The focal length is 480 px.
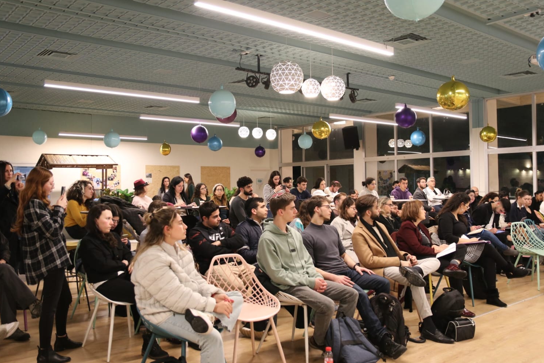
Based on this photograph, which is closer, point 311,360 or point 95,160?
point 311,360

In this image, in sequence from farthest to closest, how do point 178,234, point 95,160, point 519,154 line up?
1. point 95,160
2. point 519,154
3. point 178,234

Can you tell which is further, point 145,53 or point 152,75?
point 152,75

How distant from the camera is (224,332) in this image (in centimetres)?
462

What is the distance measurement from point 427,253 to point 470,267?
1.11m

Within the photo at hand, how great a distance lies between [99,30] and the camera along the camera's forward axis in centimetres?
676

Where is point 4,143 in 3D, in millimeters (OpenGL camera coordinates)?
(-7334, 1045, -13177)

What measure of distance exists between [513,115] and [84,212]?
35.3ft

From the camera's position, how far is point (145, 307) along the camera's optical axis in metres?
3.08

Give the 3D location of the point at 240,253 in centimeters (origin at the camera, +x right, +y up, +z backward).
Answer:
(-31, -71, -475)

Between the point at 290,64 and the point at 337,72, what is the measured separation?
329 centimetres

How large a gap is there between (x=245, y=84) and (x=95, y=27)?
410cm

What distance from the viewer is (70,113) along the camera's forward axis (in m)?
14.1

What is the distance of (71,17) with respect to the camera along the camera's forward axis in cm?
617

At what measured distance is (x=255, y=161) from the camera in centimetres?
1818

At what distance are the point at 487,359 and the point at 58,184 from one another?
42.6 feet

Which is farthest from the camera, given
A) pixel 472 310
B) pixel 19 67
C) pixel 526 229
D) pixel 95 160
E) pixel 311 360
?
pixel 95 160

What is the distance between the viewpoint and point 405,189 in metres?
10.6

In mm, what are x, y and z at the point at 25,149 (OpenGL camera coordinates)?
(-6928, 907, -13523)

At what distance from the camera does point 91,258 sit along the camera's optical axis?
3935mm

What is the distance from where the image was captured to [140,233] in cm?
534

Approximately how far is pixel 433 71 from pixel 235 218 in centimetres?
567

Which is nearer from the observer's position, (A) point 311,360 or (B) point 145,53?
(A) point 311,360
